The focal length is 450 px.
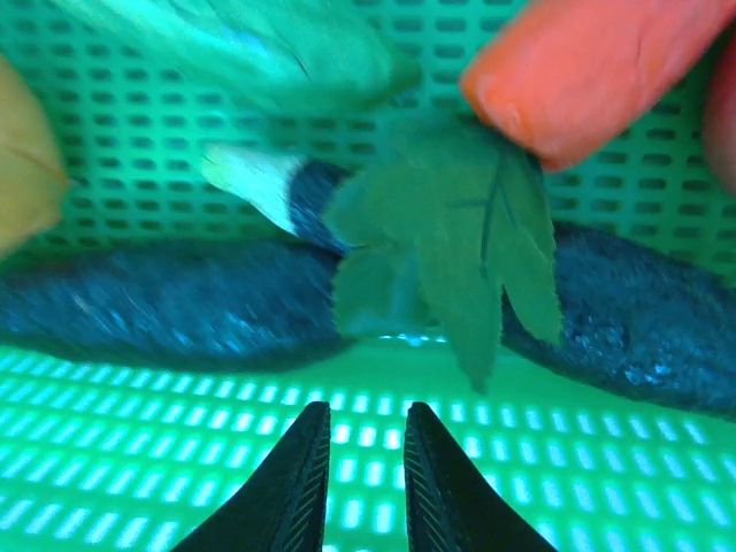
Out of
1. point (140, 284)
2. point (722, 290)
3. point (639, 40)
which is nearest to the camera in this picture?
point (639, 40)

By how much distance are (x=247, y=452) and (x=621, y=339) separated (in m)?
0.141

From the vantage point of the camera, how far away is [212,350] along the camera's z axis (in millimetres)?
166

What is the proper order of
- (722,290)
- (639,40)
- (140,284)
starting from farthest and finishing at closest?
(140,284) → (722,290) → (639,40)

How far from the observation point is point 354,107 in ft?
0.436

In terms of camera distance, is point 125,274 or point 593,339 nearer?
point 593,339

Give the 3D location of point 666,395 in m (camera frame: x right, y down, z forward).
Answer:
(0.099, 0.040, 0.148)

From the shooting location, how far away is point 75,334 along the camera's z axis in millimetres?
172

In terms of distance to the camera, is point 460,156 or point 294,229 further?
point 294,229

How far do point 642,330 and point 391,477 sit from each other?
100 millimetres

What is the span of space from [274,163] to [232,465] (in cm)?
11.6

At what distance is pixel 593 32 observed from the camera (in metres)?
0.111

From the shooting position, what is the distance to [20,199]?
0.168 metres

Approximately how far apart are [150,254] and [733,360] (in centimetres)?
20.1

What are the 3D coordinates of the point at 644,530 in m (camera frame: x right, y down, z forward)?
(0.096, 0.088, 0.154)

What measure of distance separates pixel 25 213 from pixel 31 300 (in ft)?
0.110

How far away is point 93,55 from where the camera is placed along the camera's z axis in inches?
6.94

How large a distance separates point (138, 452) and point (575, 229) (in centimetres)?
18.3

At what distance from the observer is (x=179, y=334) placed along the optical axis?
0.539 feet

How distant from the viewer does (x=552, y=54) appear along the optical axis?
0.371 feet

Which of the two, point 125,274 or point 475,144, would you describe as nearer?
point 475,144

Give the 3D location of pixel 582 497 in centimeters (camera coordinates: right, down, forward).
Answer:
(7.7, 8.0, 16.0)

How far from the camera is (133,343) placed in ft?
0.558
